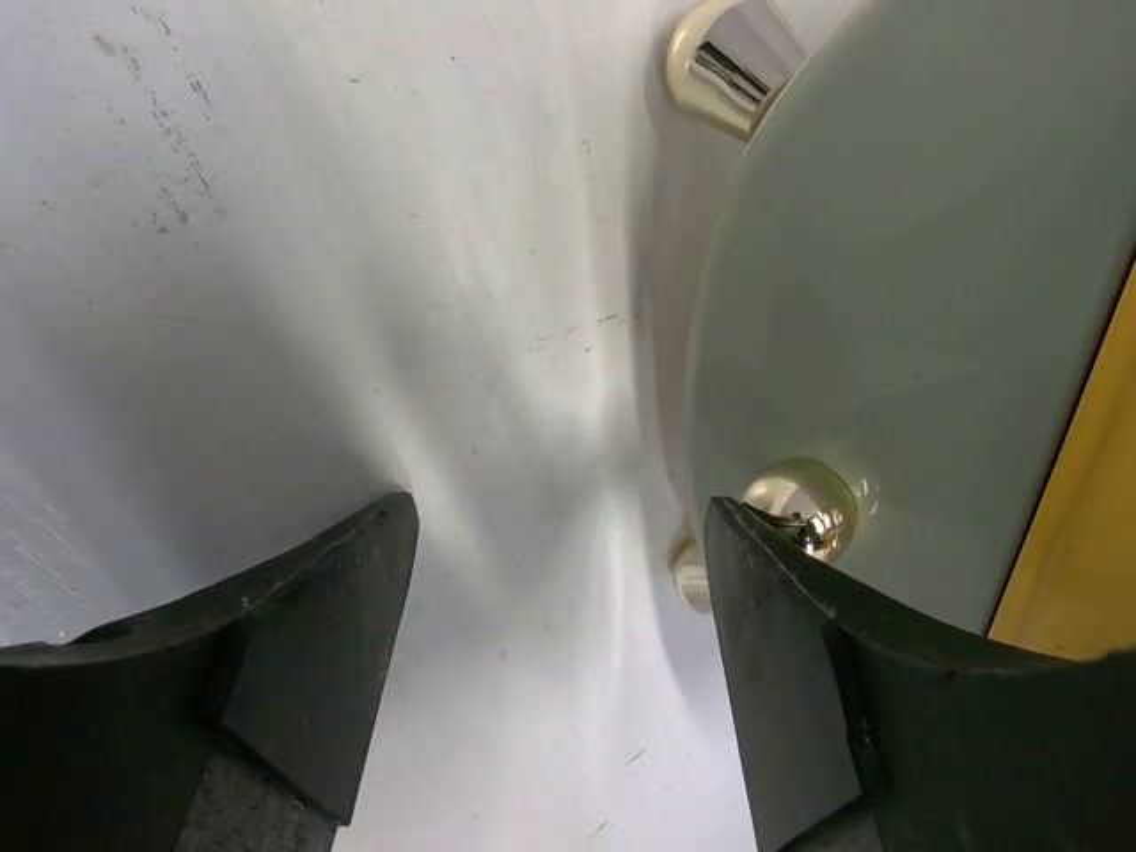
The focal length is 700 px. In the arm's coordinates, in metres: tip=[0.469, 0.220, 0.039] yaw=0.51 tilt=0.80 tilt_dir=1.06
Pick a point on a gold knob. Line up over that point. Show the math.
Gold knob: at (803, 508)
Going straight down, the gripper lands at: (500, 471)
Error right in the picture ≈ 0.022 m
Error up in the picture ≈ 0.014 m (measured in the arm's xy plane; from this camera angle, the point appears below the landing spot)
Picture right, in the arm's axes = (cos(yaw), sin(yaw)) = (cos(0.51), sin(0.51)) = (0.873, 0.488)
Picture up, in the arm's axes = (-sin(yaw), cos(yaw)) = (-0.488, 0.873)
Move = error right × picture right + error up × picture up = 0.022 × (0.873, 0.488) + 0.014 × (-0.488, 0.873) = (0.012, 0.023) m
Goal = tip + move = (0.469, 0.220) + (0.012, 0.023) = (0.481, 0.243) m
Distance to move = √(0.012² + 0.023²) = 0.026 m
Lined up already (within 0.02 m)? 0.026 ≥ 0.02, so no
